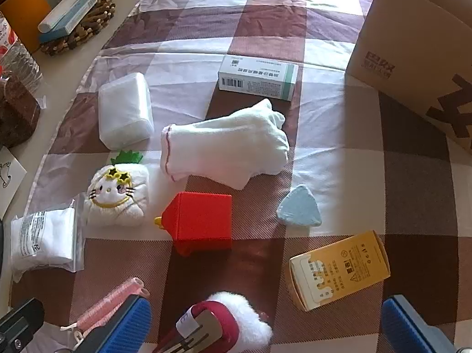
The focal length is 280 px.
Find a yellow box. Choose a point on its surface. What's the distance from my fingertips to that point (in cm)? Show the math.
Where the fingertips would meet: pixel (266, 291), depth ~ 12.9 cm
Yellow box: pixel (339, 270), depth ~ 22.0 cm
Forward = object depth - fingertip depth = 22.0 - 12.9 = 9.1 cm
Right of the fingertips ~ 6.0 cm
Down from the fingertips ~ 0.9 cm
Distance = sqrt(forward**2 + right**2 + down**2) = sqrt(9.1**2 + 6.0**2 + 0.9**2) = 10.9 cm
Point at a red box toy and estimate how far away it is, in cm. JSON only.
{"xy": [202, 221], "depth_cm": 22.3}
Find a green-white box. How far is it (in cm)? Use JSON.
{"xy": [259, 76], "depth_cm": 29.6}
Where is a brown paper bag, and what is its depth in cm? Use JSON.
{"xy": [444, 66], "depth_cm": 23.6}
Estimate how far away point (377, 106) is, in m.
0.332
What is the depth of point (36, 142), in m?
0.295
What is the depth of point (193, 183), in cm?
28.6
